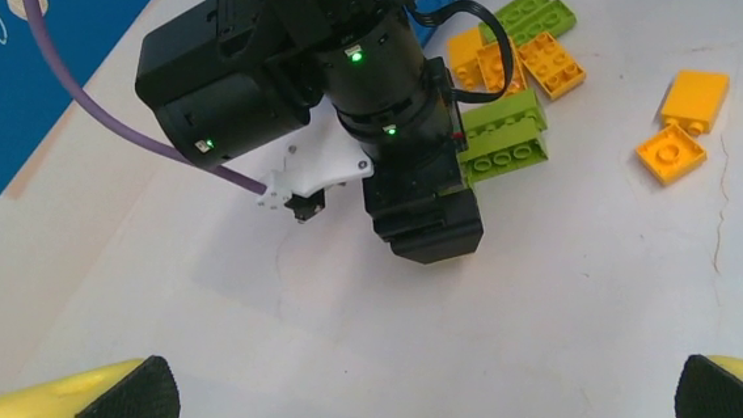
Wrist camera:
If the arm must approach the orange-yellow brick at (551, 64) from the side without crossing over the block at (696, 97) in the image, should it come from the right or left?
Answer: left
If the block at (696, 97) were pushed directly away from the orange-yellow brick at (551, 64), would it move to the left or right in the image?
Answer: right
